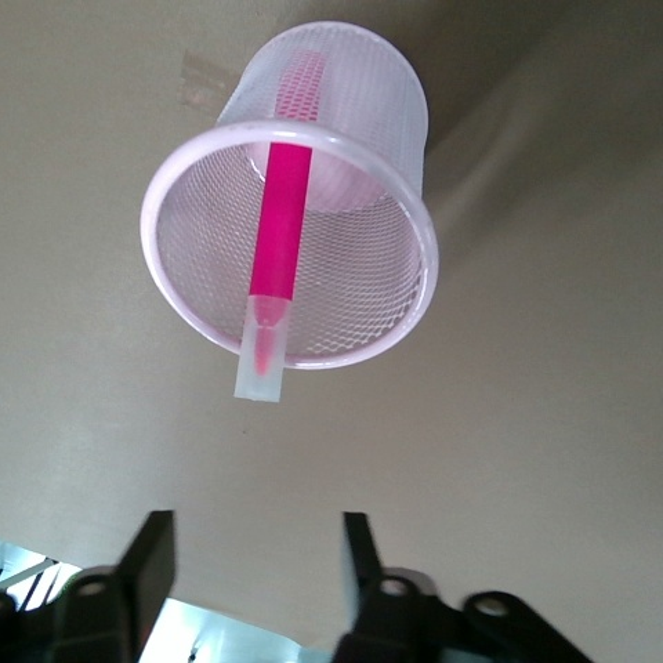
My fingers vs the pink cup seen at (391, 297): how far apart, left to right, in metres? The horizontal offset in the image from the tool tip to the pink cup seen at (391, 297) is 0.044 m to the right.
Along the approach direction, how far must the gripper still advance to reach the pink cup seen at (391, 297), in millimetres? Along where the gripper points, the separation between its tips and the pink cup seen at (391, 297) is 26 mm.
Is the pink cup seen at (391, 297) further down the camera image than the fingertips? No.
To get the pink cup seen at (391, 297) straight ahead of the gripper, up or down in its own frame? In the gripper's own frame, pointing straight at the pink cup seen at (391, 297) requires the gripper to move up.
